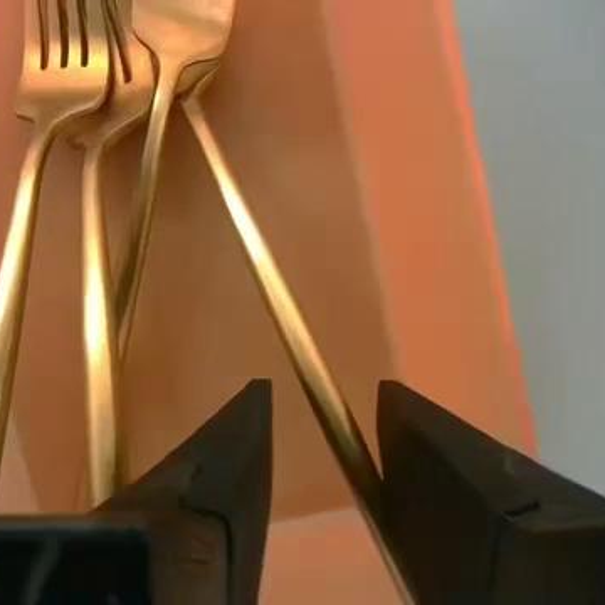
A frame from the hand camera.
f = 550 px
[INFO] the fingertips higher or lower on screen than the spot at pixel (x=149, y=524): higher
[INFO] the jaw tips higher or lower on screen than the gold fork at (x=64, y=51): lower
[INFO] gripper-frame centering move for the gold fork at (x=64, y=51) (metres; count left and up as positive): [0.06, 0.07]
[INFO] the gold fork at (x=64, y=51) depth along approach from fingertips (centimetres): 5
